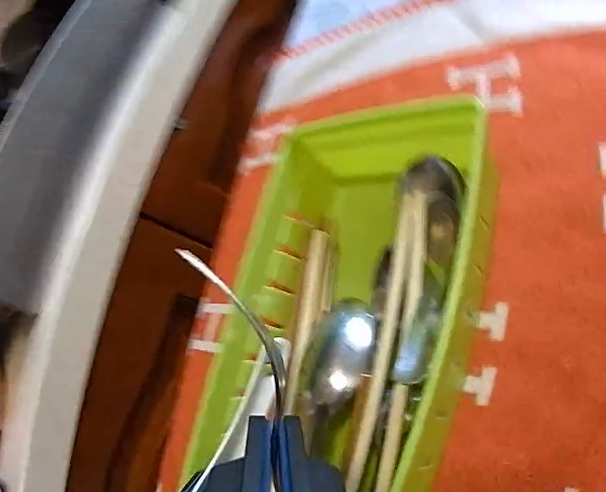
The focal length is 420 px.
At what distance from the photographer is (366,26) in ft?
1.02

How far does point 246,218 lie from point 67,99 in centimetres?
20.6

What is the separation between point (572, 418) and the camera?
5.01 inches

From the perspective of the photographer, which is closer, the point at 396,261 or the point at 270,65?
the point at 396,261

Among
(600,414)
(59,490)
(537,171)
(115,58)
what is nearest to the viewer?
(600,414)

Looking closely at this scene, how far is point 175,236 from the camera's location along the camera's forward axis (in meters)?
0.36

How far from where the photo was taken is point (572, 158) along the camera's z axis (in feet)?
0.55

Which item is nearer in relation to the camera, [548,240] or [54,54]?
[548,240]

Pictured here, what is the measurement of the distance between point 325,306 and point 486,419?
0.10 metres

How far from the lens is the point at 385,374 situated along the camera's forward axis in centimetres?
17.1

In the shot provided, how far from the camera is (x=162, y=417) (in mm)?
351

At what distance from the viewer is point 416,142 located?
20.0 centimetres

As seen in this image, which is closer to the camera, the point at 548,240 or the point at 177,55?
the point at 548,240

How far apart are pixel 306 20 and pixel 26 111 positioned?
281mm

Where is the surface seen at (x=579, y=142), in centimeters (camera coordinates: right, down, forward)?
(13.3, -5.6, 16.6)

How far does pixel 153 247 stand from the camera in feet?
1.14

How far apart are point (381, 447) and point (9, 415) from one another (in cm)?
35.4

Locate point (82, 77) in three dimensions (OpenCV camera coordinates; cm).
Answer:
(-20.0, -16.8, 33.1)

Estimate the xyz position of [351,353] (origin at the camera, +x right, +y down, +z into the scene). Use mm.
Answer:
(23, 50, 192)

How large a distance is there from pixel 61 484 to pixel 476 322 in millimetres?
317

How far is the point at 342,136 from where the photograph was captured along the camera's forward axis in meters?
0.22

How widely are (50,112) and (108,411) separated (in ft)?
0.89

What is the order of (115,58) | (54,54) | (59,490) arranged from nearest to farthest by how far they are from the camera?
(59,490)
(54,54)
(115,58)
